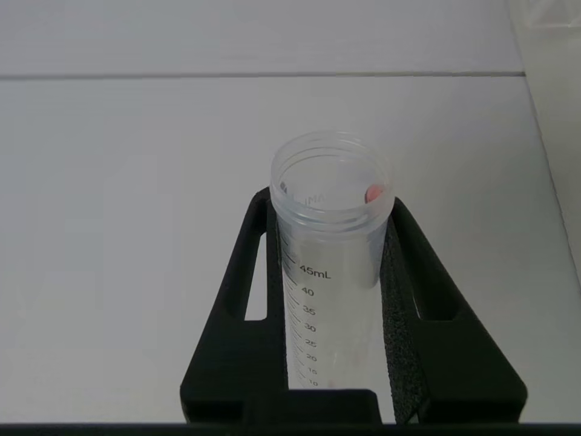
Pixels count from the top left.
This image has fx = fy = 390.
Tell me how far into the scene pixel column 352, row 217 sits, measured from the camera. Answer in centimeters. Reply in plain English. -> 10.1 centimetres, roughly.
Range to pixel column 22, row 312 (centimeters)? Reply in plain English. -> Around 31.6 centimetres.
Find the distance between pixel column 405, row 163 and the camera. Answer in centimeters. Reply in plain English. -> 37.2 centimetres, roughly.
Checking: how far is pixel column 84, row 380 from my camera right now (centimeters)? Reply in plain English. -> It's roughly 30.6 centimetres from the lens.
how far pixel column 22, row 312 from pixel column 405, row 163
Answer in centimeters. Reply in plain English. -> Roughly 35.6 centimetres in a straight line.
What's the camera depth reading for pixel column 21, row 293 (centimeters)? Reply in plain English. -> 31.9 centimetres.
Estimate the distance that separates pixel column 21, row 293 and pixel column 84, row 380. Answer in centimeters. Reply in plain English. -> The distance is about 8.9 centimetres.
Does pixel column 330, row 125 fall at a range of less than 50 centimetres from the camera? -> yes
